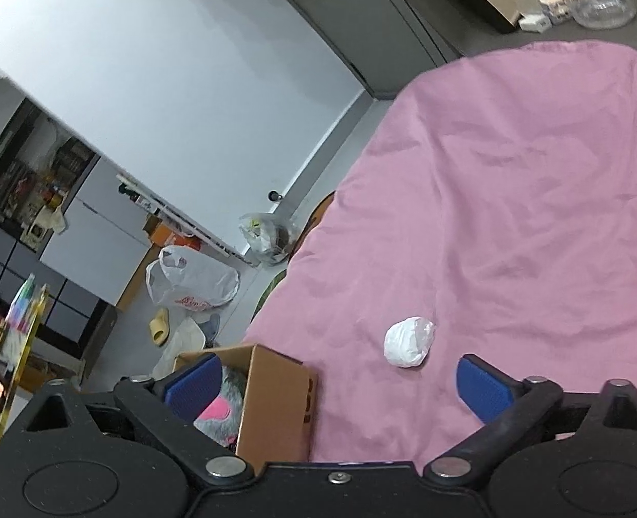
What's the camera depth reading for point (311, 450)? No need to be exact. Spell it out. Three hundred fifty-four millimetres
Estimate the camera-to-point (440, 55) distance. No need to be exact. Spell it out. One thousand one hundred thirty-seven millimetres
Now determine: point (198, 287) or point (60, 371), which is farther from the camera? Point (60, 371)
